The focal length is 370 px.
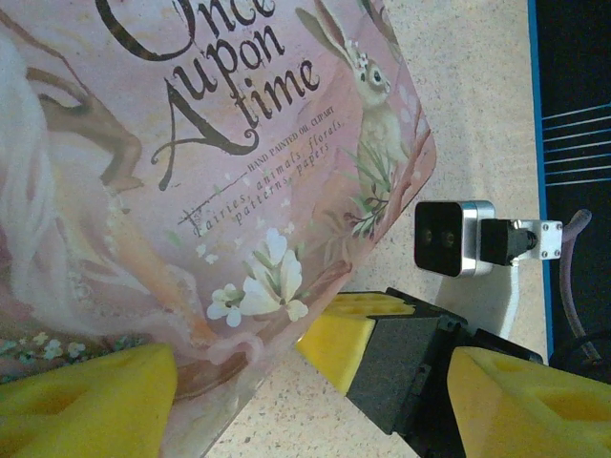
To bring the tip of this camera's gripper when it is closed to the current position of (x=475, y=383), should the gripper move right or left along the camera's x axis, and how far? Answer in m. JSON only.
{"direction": "right", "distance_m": 0.035}

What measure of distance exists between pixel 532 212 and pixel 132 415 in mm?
606

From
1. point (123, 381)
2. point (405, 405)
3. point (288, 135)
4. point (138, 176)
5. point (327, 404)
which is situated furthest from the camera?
point (327, 404)

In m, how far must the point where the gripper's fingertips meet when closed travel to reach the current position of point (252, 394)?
0.032

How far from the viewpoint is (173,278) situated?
97 mm

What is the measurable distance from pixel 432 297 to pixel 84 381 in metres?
0.326

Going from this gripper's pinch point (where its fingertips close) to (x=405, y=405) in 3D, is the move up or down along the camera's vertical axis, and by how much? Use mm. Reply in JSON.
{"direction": "down", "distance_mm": 49}

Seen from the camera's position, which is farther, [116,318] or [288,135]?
[288,135]

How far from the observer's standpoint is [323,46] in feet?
0.455

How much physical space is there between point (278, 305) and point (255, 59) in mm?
79

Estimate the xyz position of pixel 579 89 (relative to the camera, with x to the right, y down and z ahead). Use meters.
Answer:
(0.432, -0.220, 0.580)

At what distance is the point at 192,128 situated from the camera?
10.3 cm

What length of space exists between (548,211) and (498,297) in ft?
1.750

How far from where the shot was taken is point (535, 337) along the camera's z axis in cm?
54.3

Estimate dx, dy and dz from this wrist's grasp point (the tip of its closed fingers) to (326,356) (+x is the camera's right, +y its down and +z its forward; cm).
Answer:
(0.8, 2.2, 7.1)

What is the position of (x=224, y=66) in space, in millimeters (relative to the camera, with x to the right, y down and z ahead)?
(-24, -48, 110)

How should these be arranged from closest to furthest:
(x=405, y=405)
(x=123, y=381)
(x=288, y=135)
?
(x=123, y=381) < (x=288, y=135) < (x=405, y=405)

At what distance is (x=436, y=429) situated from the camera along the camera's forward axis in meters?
0.167

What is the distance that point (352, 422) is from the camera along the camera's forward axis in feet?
0.893

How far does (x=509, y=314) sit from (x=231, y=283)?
15.0 centimetres

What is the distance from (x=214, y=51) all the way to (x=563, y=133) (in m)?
0.671

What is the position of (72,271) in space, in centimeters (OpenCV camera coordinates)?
(-5.2, 1.0, 8.2)

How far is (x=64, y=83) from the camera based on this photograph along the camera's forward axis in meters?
0.082

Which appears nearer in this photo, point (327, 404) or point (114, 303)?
point (114, 303)

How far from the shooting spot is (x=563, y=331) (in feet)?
2.054

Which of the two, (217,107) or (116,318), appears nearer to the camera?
(116,318)

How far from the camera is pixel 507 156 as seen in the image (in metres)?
0.487
